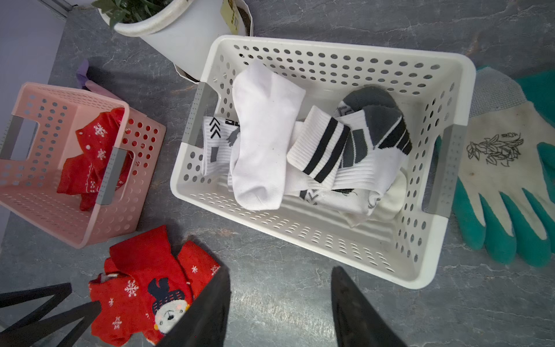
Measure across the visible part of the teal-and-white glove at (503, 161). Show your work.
True size ≈ 19.3 cm
Edge pixels: (503, 74), (503, 263)
Apparent size = 263 − 74 = 189 px
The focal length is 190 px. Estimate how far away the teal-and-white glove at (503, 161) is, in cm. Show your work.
Distance from the camera = focal length × true size ÷ apparent size = 190 × 19.3 ÷ 189 = 19.4 cm
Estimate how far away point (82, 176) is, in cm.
36.3
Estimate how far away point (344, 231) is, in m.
0.26
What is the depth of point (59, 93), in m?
0.36
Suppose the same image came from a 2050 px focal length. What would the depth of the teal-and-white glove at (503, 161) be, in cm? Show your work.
Distance from the camera = focal length × true size ÷ apparent size = 2050 × 19.3 ÷ 189 = 209.3 cm
